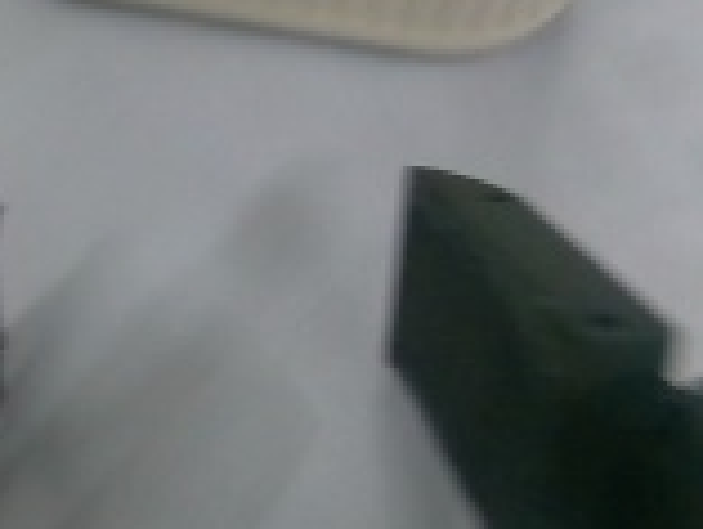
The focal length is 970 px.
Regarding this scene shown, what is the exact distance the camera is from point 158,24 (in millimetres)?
140

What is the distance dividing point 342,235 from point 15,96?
49mm

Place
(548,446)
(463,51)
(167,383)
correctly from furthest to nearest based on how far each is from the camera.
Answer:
(463,51) > (167,383) > (548,446)

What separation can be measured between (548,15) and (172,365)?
0.077m

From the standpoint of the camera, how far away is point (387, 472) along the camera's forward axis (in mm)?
118

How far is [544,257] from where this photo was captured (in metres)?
0.092

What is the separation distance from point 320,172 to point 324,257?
1.3 cm

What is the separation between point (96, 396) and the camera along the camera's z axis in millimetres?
113

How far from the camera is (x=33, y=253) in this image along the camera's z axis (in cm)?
11.9

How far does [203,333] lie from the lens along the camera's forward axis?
120 millimetres

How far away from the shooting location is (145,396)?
0.114m

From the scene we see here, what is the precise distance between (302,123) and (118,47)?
29 mm

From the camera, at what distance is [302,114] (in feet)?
0.454

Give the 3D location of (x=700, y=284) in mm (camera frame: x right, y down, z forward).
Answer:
(45, 3, 142)

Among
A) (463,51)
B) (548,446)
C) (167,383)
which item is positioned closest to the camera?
(548,446)

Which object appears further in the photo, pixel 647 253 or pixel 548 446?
pixel 647 253

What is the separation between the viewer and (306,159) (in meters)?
0.135

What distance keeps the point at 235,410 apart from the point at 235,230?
2.4 centimetres

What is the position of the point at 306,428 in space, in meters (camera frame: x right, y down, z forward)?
(-0.006, 0.020, 0.118)

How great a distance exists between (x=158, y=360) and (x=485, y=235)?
45 millimetres

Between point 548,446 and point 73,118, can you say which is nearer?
point 548,446

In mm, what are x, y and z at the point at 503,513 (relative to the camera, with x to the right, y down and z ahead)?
(12, 21, 88)
